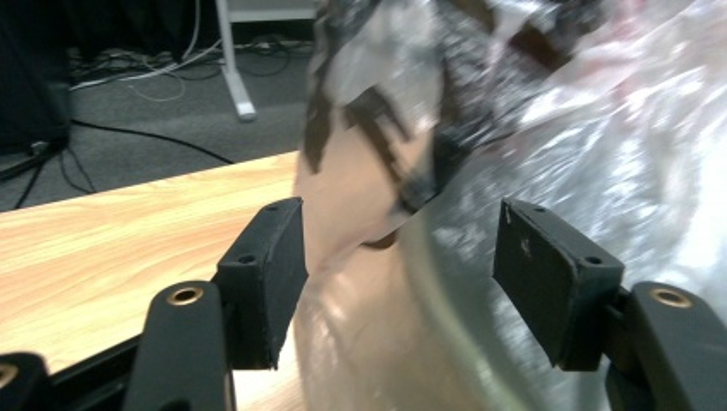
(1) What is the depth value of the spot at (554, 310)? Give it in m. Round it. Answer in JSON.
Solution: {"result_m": 0.08}
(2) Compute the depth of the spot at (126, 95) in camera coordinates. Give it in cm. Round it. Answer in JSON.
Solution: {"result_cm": 155}
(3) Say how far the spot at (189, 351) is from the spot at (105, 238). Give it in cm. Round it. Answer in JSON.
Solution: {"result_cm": 37}
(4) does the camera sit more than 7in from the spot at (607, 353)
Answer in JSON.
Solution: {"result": false}
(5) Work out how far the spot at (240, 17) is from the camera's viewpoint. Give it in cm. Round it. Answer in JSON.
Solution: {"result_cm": 157}
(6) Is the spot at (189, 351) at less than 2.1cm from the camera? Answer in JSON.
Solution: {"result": false}
